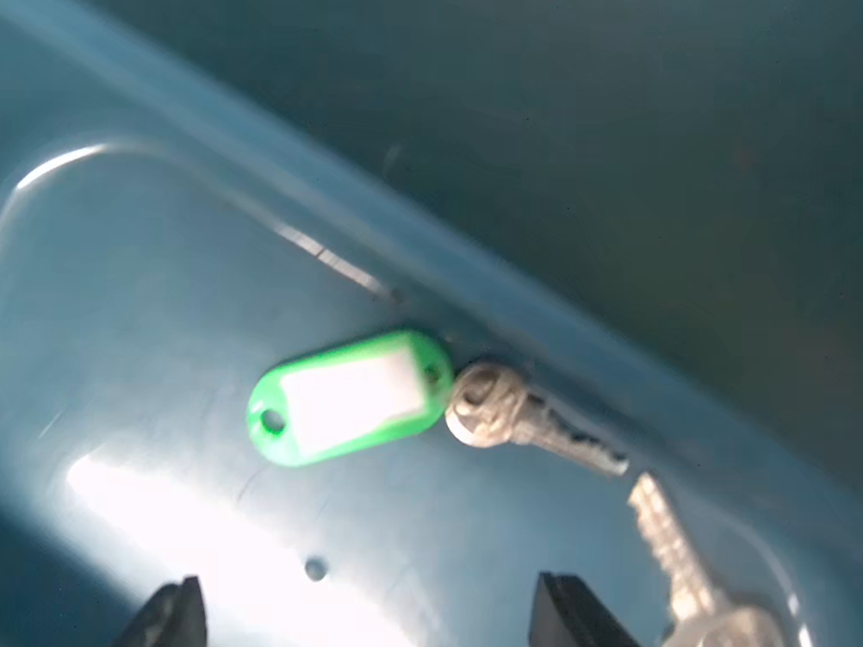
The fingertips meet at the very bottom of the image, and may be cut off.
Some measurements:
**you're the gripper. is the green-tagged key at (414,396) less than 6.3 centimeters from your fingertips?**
Yes.

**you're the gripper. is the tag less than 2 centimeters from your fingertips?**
No.

